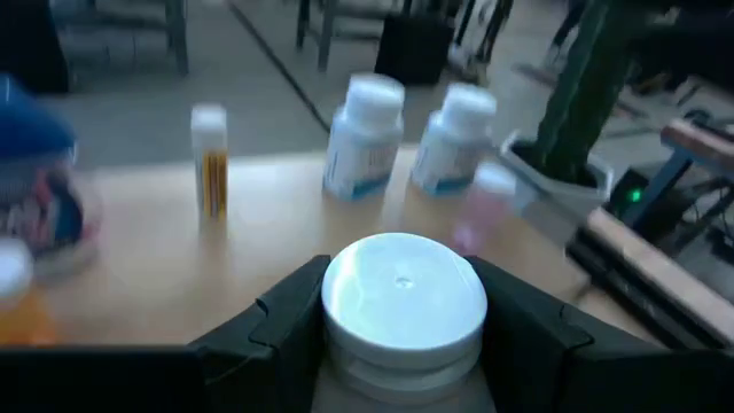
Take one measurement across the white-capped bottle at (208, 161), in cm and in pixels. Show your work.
Real span ≈ 1.7 cm
Opposite edges: (195, 162), (226, 161)
Span in the image = √((226 - 195)² + (162 - 161)²) = 31 px
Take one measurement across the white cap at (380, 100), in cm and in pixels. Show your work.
Real span ≈ 4.0 cm
Opposite edges: (346, 94), (401, 105)
Span in the image = √((401 - 346)² + (105 - 94)²) = 56 px
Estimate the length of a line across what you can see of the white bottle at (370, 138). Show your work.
Real span ≈ 5.2 cm
Opposite edges: (332, 131), (398, 144)
Span in the image = √((398 - 332)² + (144 - 131)²) = 67 px
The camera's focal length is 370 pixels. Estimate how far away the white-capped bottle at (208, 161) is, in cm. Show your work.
Distance from the camera = focal length · real span / span in the image = 370 · 1.7 / 31 = 20.3 cm
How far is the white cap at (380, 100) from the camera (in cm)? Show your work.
Distance from the camera = focal length · real span / span in the image = 370 · 4.0 / 56 = 26.4 cm
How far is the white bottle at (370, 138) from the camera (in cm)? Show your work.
Distance from the camera = focal length · real span / span in the image = 370 · 5.2 / 67 = 28.7 cm
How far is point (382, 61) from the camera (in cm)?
325.5
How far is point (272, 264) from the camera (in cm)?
21.8
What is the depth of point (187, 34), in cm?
313.4
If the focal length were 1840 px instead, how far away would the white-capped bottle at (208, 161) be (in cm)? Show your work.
Distance from the camera = focal length · real span / span in the image = 1840 · 1.7 / 31 = 100.9 cm
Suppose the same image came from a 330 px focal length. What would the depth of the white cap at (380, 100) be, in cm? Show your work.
Distance from the camera = focal length · real span / span in the image = 330 · 4.0 / 56 = 23.6 cm
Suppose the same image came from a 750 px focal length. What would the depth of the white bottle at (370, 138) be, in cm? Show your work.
Distance from the camera = focal length · real span / span in the image = 750 · 5.2 / 67 = 58.2 cm
